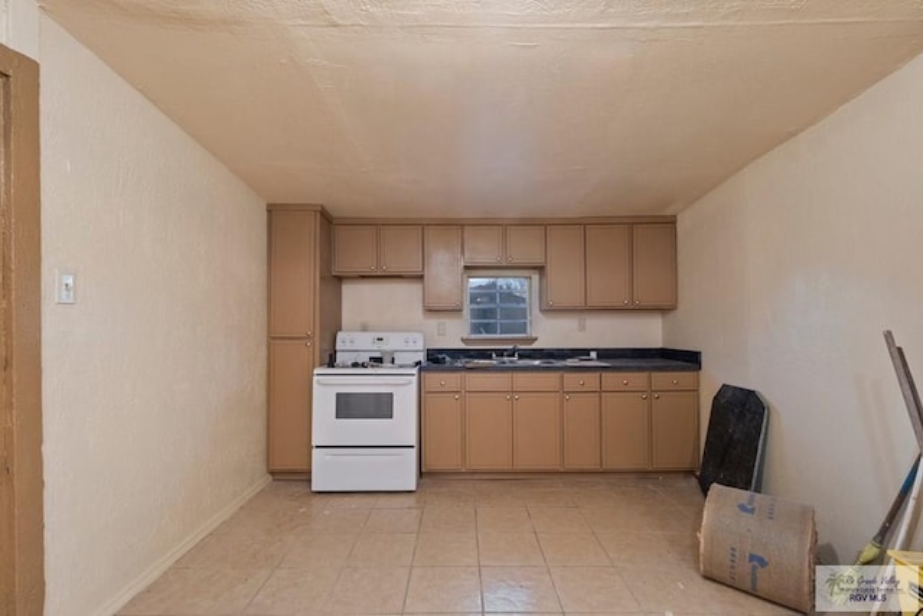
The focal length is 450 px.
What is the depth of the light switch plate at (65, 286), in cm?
160.6
